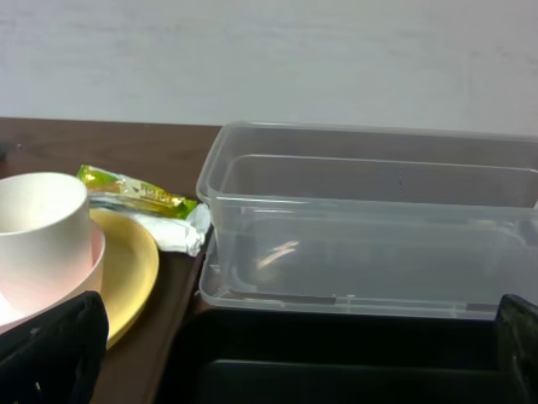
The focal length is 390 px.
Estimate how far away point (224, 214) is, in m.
0.27
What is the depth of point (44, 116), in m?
0.61
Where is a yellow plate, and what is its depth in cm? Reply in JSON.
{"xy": [131, 271], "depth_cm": 31.2}
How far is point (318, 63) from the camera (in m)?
0.56
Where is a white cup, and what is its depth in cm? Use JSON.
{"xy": [25, 246], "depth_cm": 23.6}
